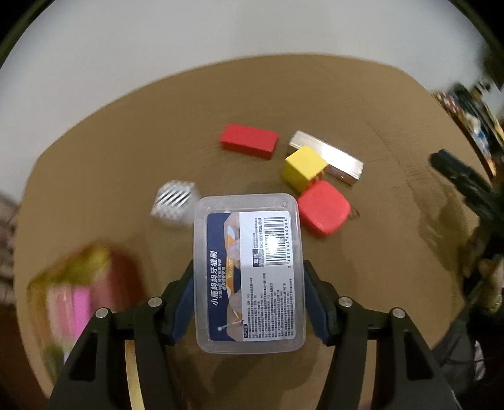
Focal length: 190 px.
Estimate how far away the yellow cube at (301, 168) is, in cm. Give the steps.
True size ~ 3.1 cm
Endpoints: (288, 155), (313, 179)
Size in the image = sqrt((313 - 288)**2 + (179 - 155)**2) = 35 px
Depth = focal length * true size / size in the image = 190 * 3.1 / 35 = 16.8 cm
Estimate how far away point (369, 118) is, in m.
0.24
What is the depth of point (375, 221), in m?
0.17
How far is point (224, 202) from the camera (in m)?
0.11
